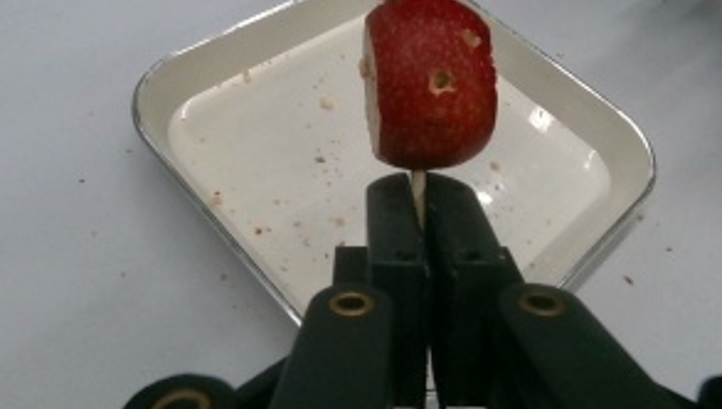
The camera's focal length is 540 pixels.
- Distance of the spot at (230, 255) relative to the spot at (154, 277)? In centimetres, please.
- 2.4 cm.
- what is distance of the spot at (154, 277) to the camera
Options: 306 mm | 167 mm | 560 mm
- 167 mm
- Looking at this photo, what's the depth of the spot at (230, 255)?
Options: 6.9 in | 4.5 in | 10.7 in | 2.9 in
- 6.9 in
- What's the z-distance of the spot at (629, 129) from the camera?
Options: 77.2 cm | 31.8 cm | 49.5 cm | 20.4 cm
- 20.4 cm
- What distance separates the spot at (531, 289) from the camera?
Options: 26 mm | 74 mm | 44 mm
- 74 mm
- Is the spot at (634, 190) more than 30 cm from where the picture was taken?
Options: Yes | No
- No
